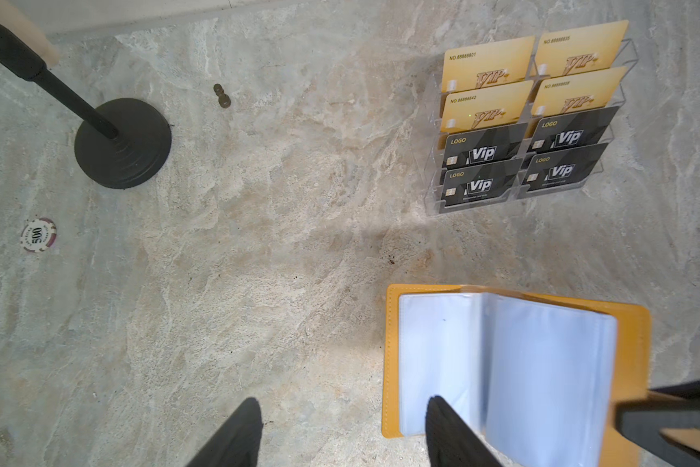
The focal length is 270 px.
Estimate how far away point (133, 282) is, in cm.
31.1
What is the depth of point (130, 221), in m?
0.33
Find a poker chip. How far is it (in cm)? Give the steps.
Location: (39, 235)
Edge pixels: (38, 218), (38, 252)
Size in pixels = 252 − 218 = 34 px
Real size ≈ 3.9 cm
Distance = focal length × real size ÷ size in pixels = 270 × 3.9 ÷ 34 = 31.0 cm
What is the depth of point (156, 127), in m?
0.34
